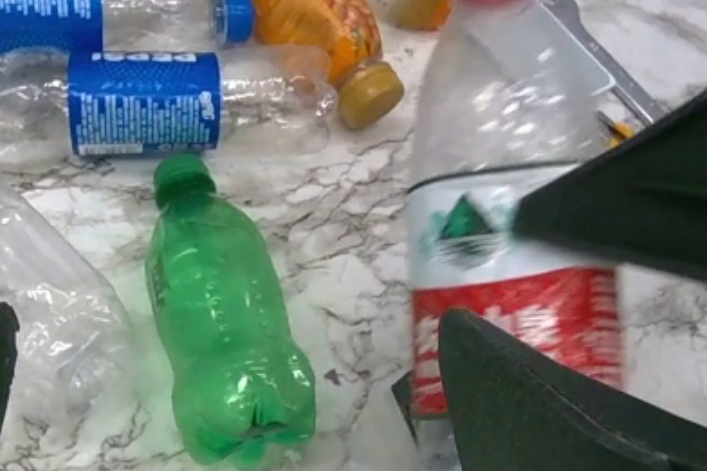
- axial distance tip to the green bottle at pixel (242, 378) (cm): 5.6
